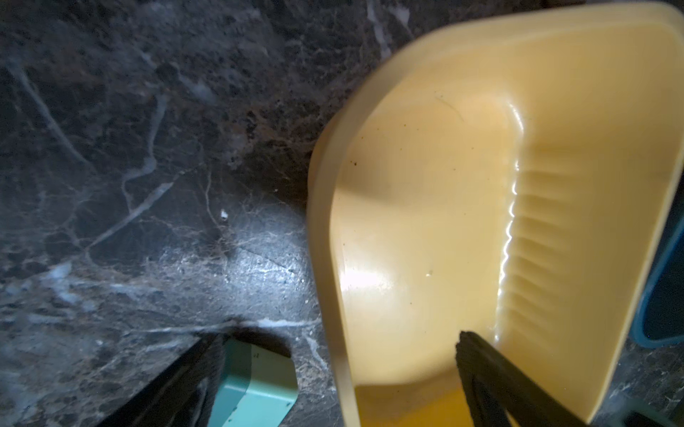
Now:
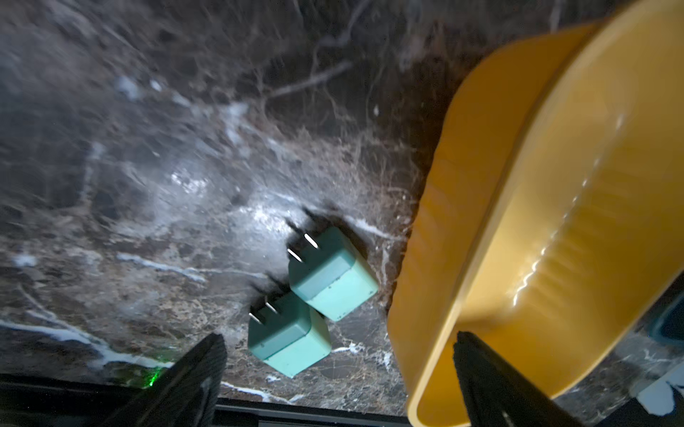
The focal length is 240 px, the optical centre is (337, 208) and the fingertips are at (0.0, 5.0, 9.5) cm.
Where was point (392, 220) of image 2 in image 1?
[301, 307]
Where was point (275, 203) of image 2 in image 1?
[152, 340]
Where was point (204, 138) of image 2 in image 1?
[35, 310]
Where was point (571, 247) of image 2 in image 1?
[529, 260]
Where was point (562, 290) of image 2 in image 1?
[538, 308]
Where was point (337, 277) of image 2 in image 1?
[233, 407]
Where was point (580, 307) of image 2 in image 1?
[562, 326]
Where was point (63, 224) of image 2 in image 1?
out of view
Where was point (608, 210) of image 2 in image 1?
[549, 214]
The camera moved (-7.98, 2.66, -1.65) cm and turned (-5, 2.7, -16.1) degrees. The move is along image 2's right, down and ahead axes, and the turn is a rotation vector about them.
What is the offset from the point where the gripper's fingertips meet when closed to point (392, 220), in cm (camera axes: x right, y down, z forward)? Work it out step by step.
In image 1: (301, 307)
Lens distortion: small
With the camera's turn undone = (301, 307) rotated by (5, -2.7, 16.1) degrees = (268, 269)
Parallax in x = 268 - 392 = -124 px
Pixels from centre = 268 - 337 = -69 px
Depth = (focal length × move right - pixels from centre × move ahead) / parallax = (240 × (-7.98) - (-69) × (-1.65)) / (-124) = (-1915.2 - 113.85) / (-124) = -2029.05 / (-124) = 16.4 cm
Right of the camera = (x - centre x) × depth / focal length = (392 - 337) × 16.4 / 240 = 3.8 cm
Down from the camera = (y - centre y) × depth / focal length = (220 - 208) × 16.4 / 240 = 0.8 cm
From the fingertips = (right, down, depth) - fingertips = (3.8, 0.8, 16.4) - (0.0, 5.0, 9.5) = (3.8, -4.2, 6.9) cm
Between the fingers? no
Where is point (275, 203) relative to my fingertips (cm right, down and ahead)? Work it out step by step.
In image 1: (152, 340)
Lens distortion: small
With the camera's turn undone = (152, 340) rotated by (5, -2.7, 16.1) degrees = (113, 262)
Parallax in x = 113 - 275 = -162 px
Pixels from centre = 113 - 337 = -224 px
Depth = (focal length × move right - pixels from centre × move ahead) / parallax = (240 × (-7.98) - (-224) × (-1.65)) / (-162) = (-1915.2 - 369.6) / (-162) = -2284.8 / (-162) = 14.1 cm
Right of the camera = (x - centre x) × depth / focal length = (275 - 337) × 14.1 / 240 = -3.6 cm
Down from the camera = (y - centre y) × depth / focal length = (203 - 208) × 14.1 / 240 = -0.3 cm
From the fingertips = (right, down, depth) - fingertips = (-3.6, -0.3, 14.1) - (0.0, 5.0, 9.5) = (-3.6, -5.3, 4.6) cm
Between the fingers? no
